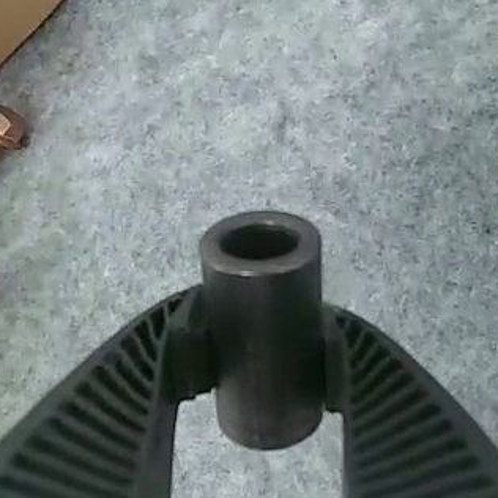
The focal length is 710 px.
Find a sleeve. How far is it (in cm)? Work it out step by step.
Location: (260, 311)
Edges: (212, 333), (324, 327)
Span in the image = sqrt((324 - 212)^2 + (333 - 327)^2) = 112 px
Physical span ≈ 1.9 cm
Depth = focal length * physical span / span in the image = 710 * 1.9 / 112 = 12.0 cm
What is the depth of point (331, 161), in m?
0.242
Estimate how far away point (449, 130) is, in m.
0.231
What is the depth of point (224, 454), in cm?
22.6
